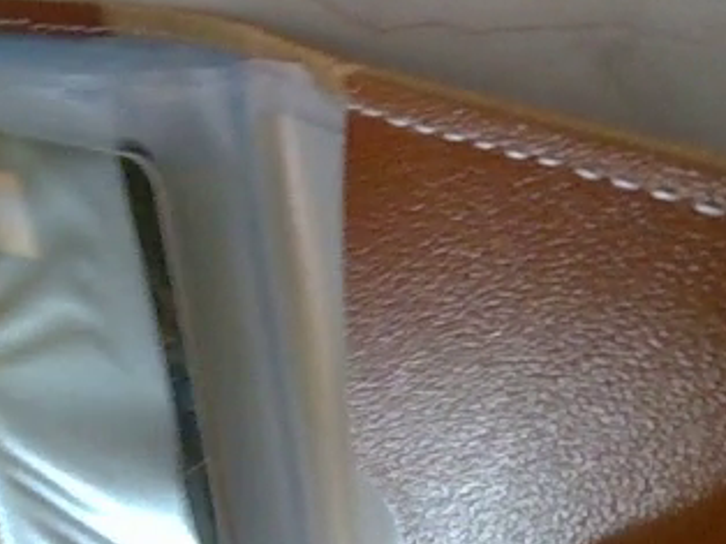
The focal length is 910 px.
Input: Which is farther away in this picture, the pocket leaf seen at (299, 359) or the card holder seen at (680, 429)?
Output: the pocket leaf
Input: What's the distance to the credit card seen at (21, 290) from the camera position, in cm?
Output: 11.8cm
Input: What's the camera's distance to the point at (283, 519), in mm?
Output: 110mm
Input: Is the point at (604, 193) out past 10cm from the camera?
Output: no
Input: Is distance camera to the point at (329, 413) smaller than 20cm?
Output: yes
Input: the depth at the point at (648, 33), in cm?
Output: 7.6cm
